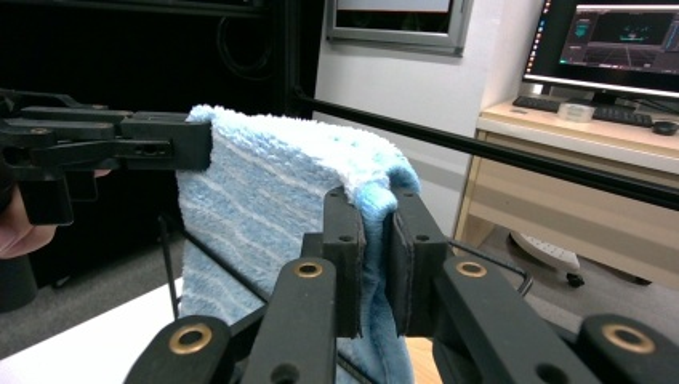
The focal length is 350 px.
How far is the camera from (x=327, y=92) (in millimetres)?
1634

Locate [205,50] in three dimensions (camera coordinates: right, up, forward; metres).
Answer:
(-0.492, 0.524, 1.283)

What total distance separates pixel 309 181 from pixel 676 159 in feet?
3.949

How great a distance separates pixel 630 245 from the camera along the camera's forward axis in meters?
1.081

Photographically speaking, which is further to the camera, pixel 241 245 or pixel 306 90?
pixel 306 90

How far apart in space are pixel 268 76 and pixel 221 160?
140.4 cm

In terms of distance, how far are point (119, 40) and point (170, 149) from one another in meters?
1.171

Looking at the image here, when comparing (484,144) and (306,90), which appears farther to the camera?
(306,90)

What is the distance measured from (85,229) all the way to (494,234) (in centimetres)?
186.6

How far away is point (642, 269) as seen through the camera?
1.079 m

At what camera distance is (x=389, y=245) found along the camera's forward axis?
91 mm

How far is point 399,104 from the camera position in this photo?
55.53 inches

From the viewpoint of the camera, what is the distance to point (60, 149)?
0.141 metres

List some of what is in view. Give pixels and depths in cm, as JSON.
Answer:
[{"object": "towel", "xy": [257, 199], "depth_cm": 16.3}]

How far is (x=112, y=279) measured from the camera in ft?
4.578

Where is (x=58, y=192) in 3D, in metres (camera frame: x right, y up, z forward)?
(-0.126, 0.000, 0.155)

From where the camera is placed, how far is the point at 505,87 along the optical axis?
1355mm

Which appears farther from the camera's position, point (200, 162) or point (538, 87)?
point (538, 87)
